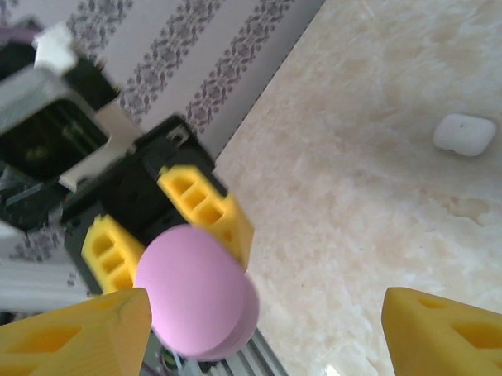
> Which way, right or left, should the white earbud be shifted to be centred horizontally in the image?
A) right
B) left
B) left
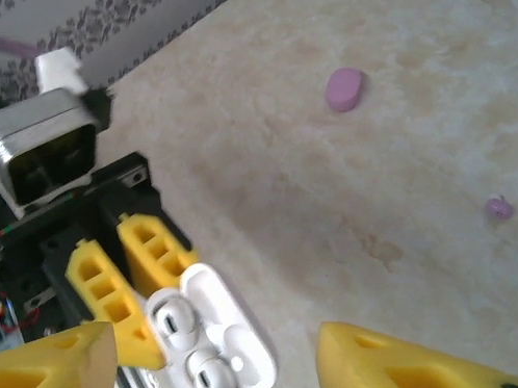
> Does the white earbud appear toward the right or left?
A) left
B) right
A) left
